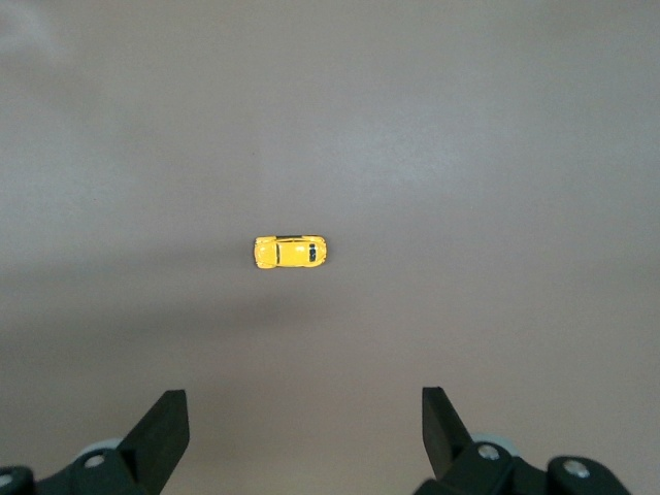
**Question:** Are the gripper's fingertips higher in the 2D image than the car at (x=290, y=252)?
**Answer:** No.

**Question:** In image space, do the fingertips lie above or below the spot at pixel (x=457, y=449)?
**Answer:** In the photo, the fingertips are above the spot at pixel (x=457, y=449).

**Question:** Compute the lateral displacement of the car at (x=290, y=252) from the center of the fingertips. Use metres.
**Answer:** 0.044 m left, more or less.

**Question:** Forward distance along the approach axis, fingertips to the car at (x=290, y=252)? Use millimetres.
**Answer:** 401 mm from the fingertips.

